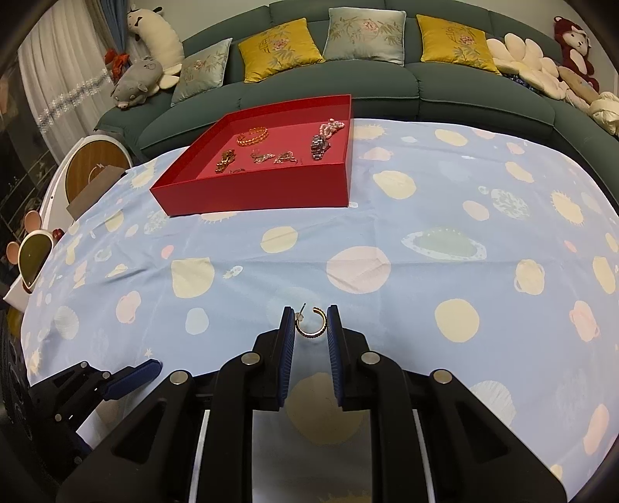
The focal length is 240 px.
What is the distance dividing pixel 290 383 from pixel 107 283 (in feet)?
0.87

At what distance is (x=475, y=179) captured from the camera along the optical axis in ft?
0.71

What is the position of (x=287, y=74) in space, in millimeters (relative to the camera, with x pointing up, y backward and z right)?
(764, -825, -96)

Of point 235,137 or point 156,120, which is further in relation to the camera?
point 156,120

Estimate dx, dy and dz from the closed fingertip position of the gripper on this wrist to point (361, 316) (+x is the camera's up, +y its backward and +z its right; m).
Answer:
(-0.007, -0.023, 0.034)

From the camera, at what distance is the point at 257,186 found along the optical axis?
0.715 feet

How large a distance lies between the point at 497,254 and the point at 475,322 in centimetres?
6.9

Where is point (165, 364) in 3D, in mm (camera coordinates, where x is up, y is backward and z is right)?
(-92, -150, -117)

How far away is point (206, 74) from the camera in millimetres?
976

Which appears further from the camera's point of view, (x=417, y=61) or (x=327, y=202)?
(x=417, y=61)

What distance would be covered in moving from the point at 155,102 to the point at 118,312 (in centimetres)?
149.2

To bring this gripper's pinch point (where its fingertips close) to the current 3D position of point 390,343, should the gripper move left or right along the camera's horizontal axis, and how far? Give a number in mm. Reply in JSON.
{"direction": "right", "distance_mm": 50}

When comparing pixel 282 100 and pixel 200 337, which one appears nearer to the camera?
pixel 200 337

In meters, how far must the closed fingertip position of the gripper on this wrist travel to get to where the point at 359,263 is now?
0.07

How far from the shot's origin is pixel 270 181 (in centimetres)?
21.1

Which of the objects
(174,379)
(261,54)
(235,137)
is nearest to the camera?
(174,379)

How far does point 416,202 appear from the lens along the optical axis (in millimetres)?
209

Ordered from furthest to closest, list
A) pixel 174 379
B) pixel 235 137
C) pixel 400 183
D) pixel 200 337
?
pixel 235 137
pixel 400 183
pixel 200 337
pixel 174 379

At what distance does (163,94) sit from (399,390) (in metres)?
1.74

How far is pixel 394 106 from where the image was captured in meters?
0.70

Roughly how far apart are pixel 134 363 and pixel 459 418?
0.767 ft

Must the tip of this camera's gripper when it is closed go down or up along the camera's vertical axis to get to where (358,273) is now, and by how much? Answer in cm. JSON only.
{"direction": "up", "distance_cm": 2.0}

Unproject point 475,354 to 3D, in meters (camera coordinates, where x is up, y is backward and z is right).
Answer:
(-0.067, -0.116, 0.107)

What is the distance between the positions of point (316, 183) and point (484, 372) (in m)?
0.20

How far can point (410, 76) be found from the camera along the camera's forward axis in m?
0.65

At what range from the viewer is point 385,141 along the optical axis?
0.29 m

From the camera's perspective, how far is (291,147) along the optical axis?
0.33m
